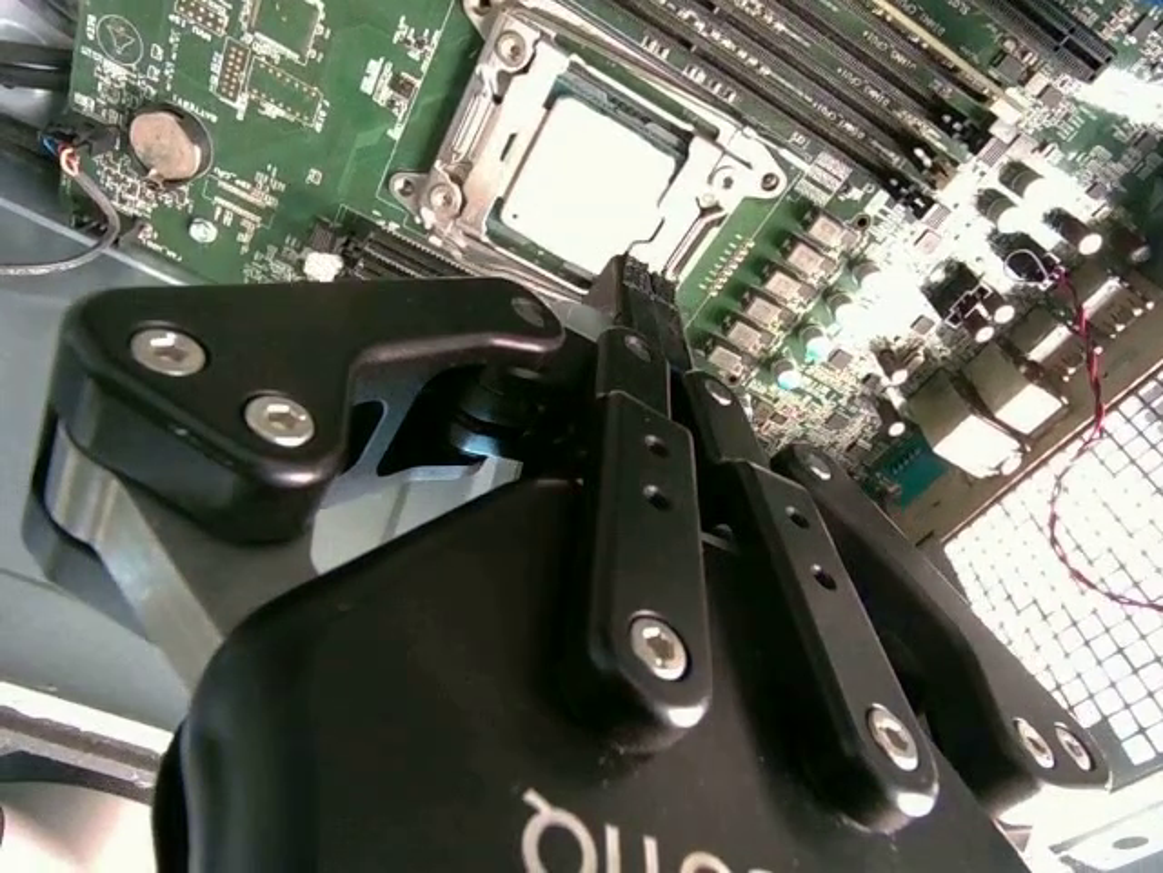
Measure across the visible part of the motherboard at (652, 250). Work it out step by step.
Actual size ≈ 31.5 cm
Opposite edges: (149, 250), (1151, 250)
Size in the image = 1151 - 149 = 1002 px
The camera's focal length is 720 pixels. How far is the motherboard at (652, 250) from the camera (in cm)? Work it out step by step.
Distance from the camera = focal length * actual size / size in the image = 720 * 31.5 / 1002 = 22.6 cm
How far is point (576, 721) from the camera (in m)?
0.066
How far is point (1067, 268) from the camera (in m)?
0.228
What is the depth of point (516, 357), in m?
0.112
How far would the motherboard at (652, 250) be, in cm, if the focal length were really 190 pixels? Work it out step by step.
Distance from the camera = focal length * actual size / size in the image = 190 * 31.5 / 1002 = 6.0 cm
